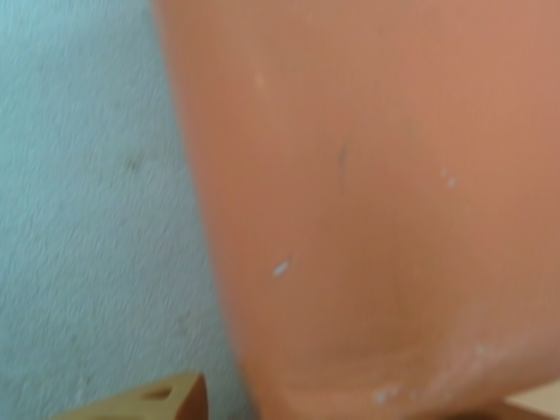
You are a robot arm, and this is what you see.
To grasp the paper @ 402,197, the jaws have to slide right.
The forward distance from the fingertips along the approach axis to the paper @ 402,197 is 3 cm.
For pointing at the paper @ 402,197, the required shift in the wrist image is up.
